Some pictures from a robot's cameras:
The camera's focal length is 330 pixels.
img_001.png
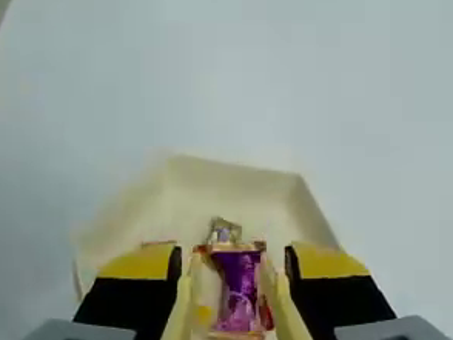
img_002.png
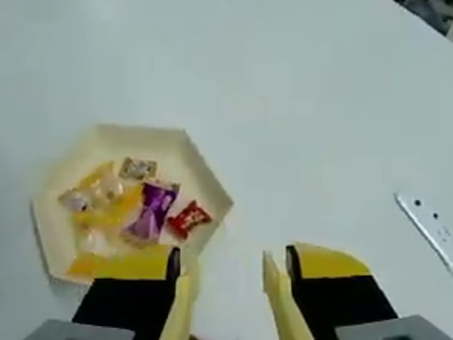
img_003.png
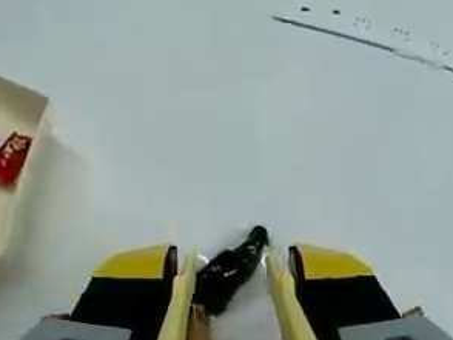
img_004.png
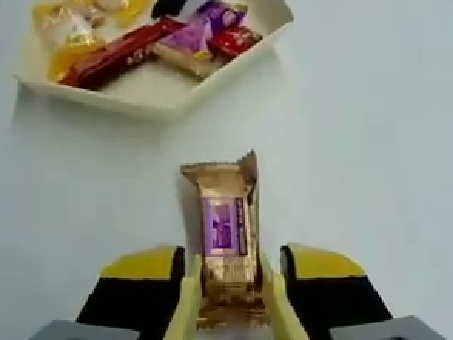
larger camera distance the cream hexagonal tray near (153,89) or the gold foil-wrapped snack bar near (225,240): The cream hexagonal tray
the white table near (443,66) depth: 231 mm
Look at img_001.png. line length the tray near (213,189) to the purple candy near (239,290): 95 mm
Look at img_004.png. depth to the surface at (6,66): 227 mm
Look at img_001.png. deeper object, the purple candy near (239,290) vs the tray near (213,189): The tray
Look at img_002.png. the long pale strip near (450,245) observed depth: 352 mm
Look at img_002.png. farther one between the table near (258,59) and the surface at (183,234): The table near (258,59)
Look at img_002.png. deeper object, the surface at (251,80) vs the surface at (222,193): The surface at (251,80)
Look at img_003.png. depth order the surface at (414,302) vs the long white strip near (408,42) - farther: The long white strip near (408,42)
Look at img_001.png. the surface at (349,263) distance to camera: 93 mm
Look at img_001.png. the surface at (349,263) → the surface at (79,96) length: 347 mm
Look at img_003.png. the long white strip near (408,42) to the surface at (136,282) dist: 312 mm
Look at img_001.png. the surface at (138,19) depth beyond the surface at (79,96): 80 mm
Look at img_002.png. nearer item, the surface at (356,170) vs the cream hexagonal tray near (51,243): The cream hexagonal tray near (51,243)
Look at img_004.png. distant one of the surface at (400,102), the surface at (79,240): The surface at (400,102)
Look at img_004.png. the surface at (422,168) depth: 183 mm
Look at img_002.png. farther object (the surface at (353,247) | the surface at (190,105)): The surface at (190,105)
